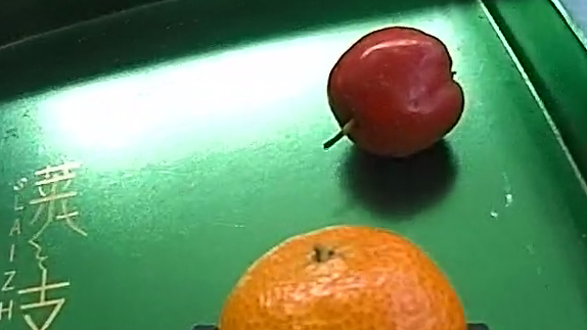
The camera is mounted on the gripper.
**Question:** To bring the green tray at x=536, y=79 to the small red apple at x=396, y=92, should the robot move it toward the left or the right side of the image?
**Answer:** left

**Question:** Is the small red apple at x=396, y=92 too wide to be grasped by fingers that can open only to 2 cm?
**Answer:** yes

